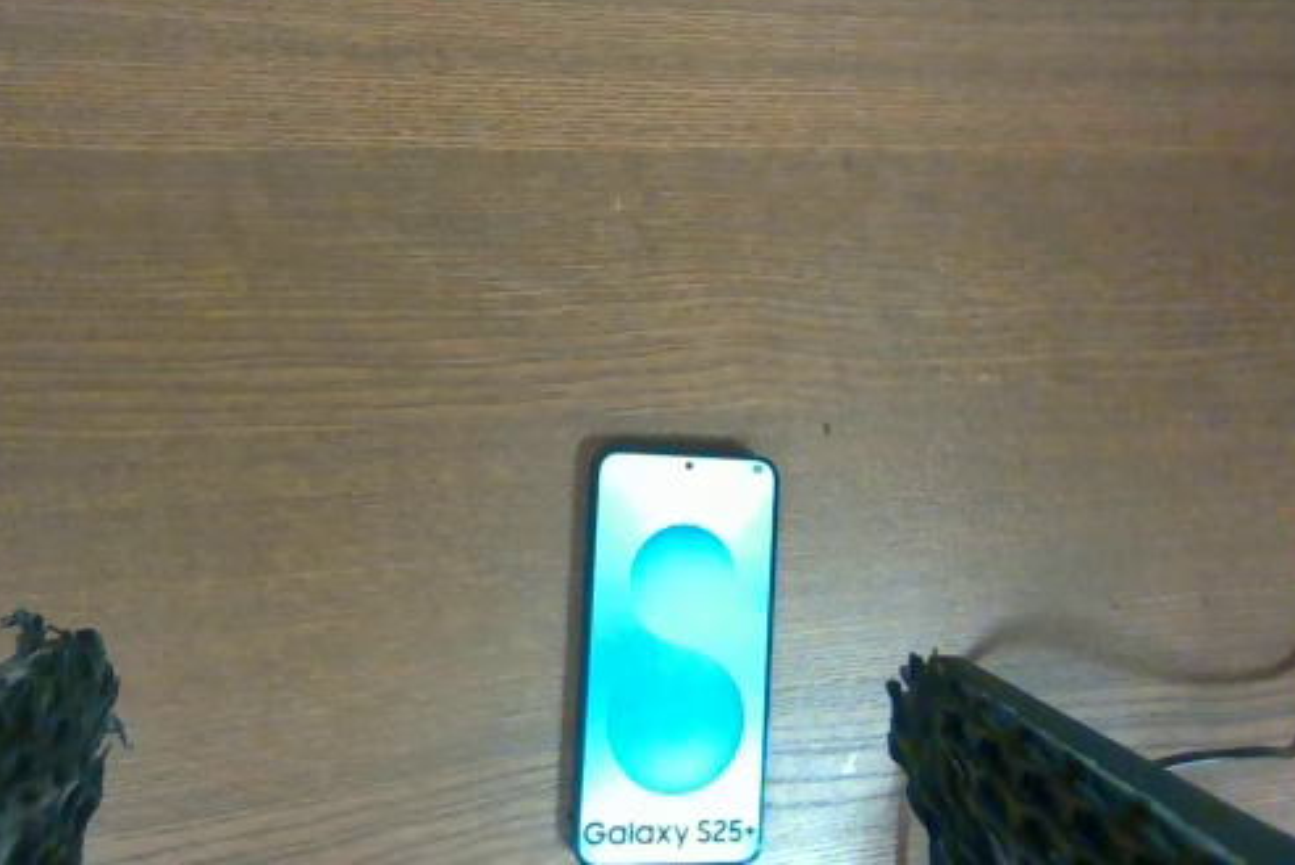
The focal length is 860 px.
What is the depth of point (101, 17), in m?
0.312
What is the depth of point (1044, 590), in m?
0.373
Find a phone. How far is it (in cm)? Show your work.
Pixel: (673, 708)
Endpoints: (585, 654), (768, 663)
Span in pixels = √((768 − 585)² + (663 − 654)²) = 183 px
True span ≈ 7.4 cm
Distance from the camera = focal length × true span ÷ span in pixels = 860 × 7.4 ÷ 183 = 34.8 cm
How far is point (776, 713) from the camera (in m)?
0.345
